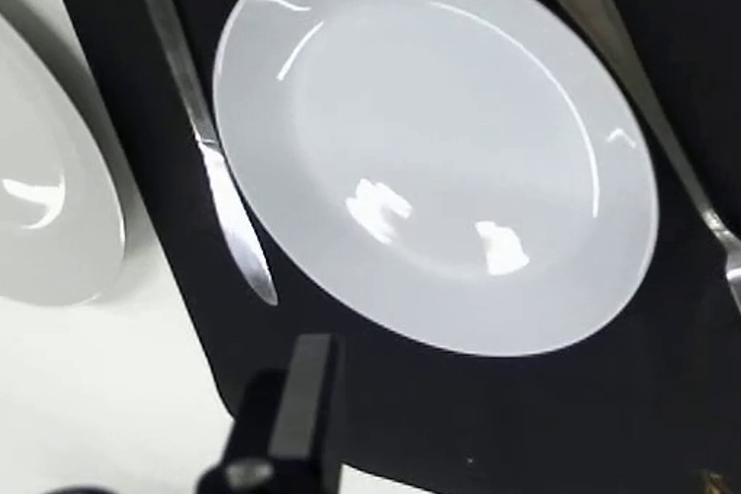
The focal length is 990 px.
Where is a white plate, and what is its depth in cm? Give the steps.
Pixel: (433, 138)
Edges: (237, 4), (633, 292)
Size in the image = √((633 - 237)² + (292 - 4)²) = 490 px
True size ≈ 19.0 cm
Depth = focal length × true size / size in the image = 990 × 19.0 / 490 = 38.4 cm
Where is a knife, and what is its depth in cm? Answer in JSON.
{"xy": [239, 233], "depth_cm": 50.1}
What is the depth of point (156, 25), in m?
0.430
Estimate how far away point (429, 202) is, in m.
0.423
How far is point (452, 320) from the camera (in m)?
0.451
